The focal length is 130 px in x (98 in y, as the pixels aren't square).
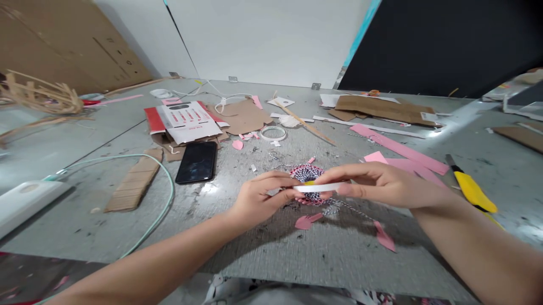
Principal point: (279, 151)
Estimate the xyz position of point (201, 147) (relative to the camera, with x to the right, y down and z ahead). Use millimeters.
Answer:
(-215, -15, 369)

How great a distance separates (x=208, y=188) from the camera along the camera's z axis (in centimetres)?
29.9

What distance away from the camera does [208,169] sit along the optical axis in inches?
12.75

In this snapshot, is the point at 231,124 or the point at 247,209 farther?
the point at 231,124

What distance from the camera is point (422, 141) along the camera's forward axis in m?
0.481

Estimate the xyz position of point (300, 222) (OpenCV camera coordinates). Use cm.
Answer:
(4.0, 17.7, 25.2)

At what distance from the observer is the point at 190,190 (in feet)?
0.962

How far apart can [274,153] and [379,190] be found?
0.899 ft

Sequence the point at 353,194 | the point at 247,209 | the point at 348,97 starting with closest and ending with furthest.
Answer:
the point at 353,194, the point at 247,209, the point at 348,97

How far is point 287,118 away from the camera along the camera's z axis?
48.5 cm

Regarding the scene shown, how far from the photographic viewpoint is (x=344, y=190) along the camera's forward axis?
0.163 meters

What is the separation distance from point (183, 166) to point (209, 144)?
102 millimetres

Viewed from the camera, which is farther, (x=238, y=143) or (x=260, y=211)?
(x=238, y=143)

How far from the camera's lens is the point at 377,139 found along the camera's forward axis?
464 millimetres

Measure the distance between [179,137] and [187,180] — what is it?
0.180 m

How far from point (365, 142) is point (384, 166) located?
33.9 centimetres

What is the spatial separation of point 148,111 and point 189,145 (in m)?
0.267

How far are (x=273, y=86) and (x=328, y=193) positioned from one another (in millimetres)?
874

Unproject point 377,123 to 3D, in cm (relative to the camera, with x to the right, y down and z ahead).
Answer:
(40.0, -15.2, 54.6)

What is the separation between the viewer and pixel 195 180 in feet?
1.010

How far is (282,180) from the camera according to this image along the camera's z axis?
202 mm

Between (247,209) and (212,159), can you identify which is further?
(212,159)

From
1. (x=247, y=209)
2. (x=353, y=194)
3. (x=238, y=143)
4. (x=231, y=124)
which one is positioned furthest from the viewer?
(x=231, y=124)
